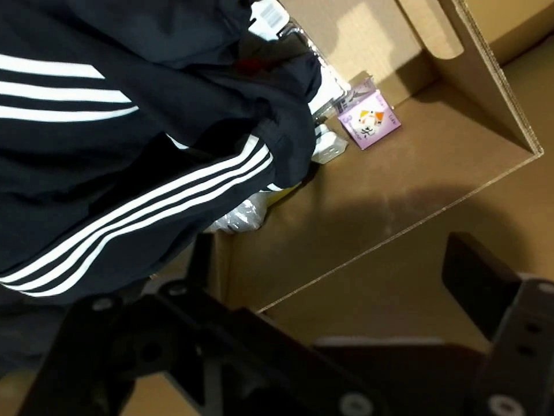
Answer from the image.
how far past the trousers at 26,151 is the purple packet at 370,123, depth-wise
23.0 cm
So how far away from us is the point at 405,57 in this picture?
58.9 cm
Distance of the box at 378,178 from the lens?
53.0 cm
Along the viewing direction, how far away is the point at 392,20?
56.4 cm
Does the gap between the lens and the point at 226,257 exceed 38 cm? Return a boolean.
True
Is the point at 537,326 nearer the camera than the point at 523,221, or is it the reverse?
The point at 537,326
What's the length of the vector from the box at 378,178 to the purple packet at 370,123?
8.9 cm
